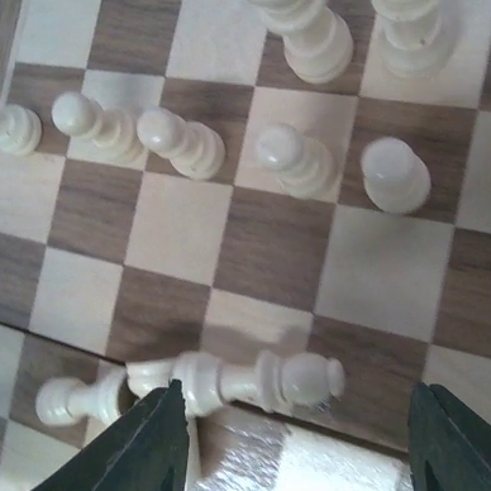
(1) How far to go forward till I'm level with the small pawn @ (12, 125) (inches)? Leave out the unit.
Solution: 3.3
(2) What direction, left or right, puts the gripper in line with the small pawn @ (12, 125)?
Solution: left
